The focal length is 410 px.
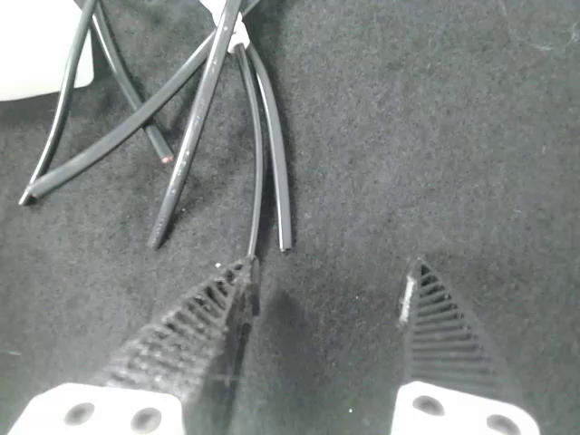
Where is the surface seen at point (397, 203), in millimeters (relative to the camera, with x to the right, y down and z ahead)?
(37, -3, 134)

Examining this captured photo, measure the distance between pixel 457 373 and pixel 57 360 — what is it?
12.9 centimetres

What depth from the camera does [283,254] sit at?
0.137 meters

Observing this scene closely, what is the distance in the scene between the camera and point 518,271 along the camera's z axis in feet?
0.418

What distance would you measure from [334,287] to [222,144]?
62mm

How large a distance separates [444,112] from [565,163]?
0.040 metres

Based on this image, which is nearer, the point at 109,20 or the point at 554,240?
the point at 554,240

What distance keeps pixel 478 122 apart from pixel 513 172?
0.063 feet

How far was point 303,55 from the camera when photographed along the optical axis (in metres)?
0.144

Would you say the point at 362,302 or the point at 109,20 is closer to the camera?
the point at 362,302

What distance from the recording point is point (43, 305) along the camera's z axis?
146 millimetres

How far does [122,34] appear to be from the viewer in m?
0.153

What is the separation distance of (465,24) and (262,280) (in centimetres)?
10.9

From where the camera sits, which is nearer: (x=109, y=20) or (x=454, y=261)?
(x=454, y=261)

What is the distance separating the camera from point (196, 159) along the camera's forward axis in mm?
145

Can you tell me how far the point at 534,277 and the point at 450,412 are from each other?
0.233 feet

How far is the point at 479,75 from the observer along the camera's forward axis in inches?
5.32

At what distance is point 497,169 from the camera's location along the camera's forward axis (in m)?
0.131

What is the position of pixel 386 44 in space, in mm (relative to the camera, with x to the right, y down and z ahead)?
(35, -57, 140)

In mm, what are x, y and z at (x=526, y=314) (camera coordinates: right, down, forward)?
(73, 31, 126)

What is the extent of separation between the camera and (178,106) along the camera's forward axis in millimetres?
148
